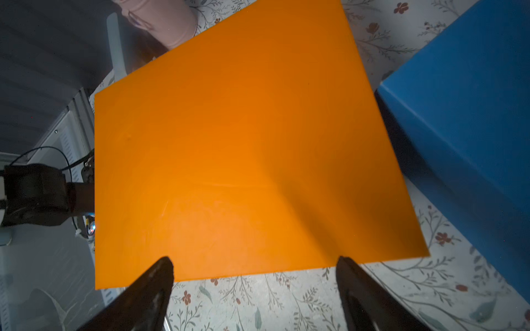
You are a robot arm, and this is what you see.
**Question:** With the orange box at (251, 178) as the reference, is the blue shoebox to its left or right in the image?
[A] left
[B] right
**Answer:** B

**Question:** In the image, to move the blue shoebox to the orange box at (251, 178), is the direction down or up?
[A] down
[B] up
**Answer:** A

